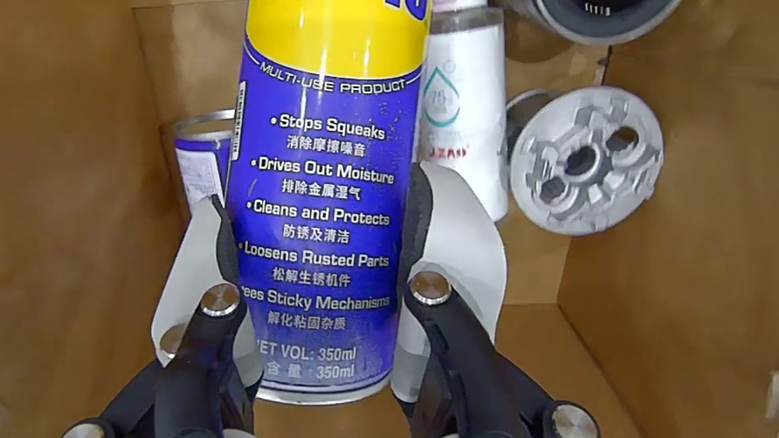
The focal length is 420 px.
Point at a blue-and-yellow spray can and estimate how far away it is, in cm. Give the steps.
Location: (334, 91)
Endpoints: (237, 94), (416, 115)
Span in the image = √((416 − 237)² + (115 − 94)²) = 180 px
Physical span ≈ 5.7 cm
Depth = focal length × physical span / span in the image = 420 × 5.7 / 180 = 13.3 cm
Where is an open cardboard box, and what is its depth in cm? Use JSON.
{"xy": [702, 180], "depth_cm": 13.6}
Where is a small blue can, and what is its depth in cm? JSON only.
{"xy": [203, 151], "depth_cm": 17.1}
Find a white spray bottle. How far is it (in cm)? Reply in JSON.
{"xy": [463, 91], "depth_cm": 16.5}
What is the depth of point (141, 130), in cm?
19.3
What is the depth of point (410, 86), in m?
0.13
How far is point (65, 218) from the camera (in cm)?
14.6
